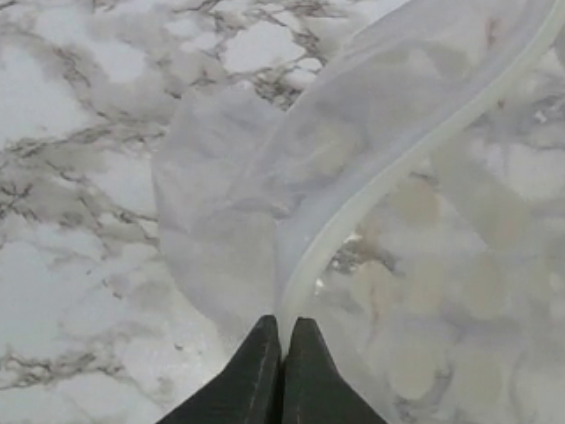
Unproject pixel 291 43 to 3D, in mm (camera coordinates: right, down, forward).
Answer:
(7, -121, 504)

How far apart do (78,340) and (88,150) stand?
133 mm

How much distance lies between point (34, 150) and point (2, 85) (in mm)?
59

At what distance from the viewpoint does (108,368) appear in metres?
0.45

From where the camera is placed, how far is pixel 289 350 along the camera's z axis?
0.12 m

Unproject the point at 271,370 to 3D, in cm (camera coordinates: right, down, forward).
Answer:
(-0.2, 2.5, 10.9)

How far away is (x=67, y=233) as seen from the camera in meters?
0.48

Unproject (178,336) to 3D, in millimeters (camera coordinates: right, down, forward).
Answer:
(-67, 81, 447)

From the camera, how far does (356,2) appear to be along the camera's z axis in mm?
508

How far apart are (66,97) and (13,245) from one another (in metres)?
0.11

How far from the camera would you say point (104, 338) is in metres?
0.45

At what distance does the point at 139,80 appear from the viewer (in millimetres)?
506

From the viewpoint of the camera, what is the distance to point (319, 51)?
1.637 ft

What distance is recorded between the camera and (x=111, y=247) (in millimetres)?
470

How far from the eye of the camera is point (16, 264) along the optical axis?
1.552ft
